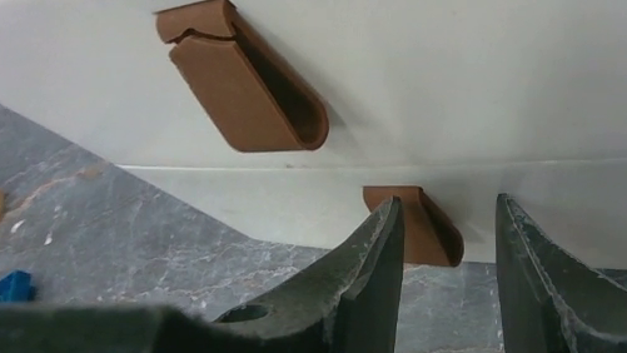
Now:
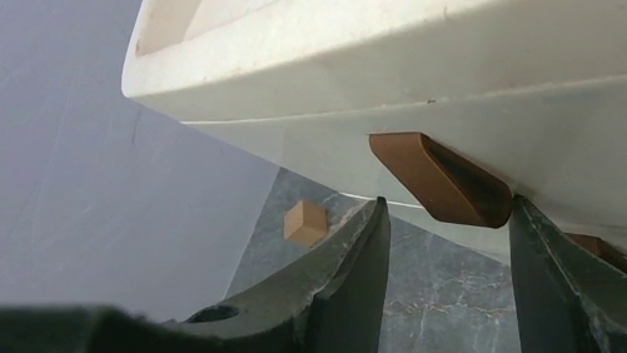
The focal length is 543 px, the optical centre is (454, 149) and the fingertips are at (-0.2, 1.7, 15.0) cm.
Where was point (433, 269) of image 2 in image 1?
[133, 249]
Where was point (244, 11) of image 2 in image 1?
out of view
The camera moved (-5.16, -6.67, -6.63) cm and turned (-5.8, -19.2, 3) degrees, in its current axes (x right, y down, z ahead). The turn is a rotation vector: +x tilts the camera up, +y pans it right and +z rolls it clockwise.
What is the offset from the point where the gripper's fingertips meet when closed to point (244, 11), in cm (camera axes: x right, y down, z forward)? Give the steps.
Same point in image 1: out of view, so can't triangulate
Depth by eye ≈ 17.0 cm
Right of the camera = (x - centre x) · depth / focal length = (244 - 454) · 17.0 / 543 = -6.6 cm
Down from the camera = (y - centre y) · depth / focal length = (11 - 149) · 17.0 / 543 = -4.3 cm
From the fingertips = (right, down, depth) - fingertips = (-6.6, -4.3, 17.0) - (-0.2, 1.7, 15.0) = (-6.4, -6.0, 2.0) cm
If I closed now, would that point be between the fingertips? no
